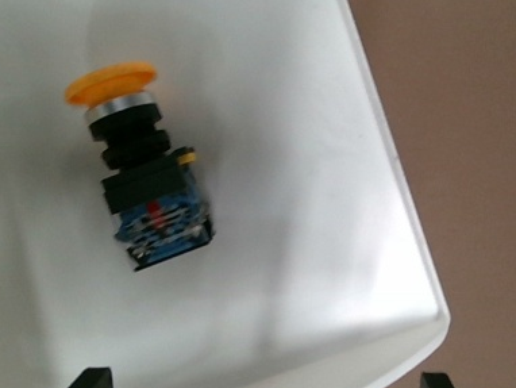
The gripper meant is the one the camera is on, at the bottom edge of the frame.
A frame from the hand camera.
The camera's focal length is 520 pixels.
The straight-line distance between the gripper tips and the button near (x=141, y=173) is 9.8 centimeters.
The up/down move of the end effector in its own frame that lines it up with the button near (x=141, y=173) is 6.2 centimeters up.
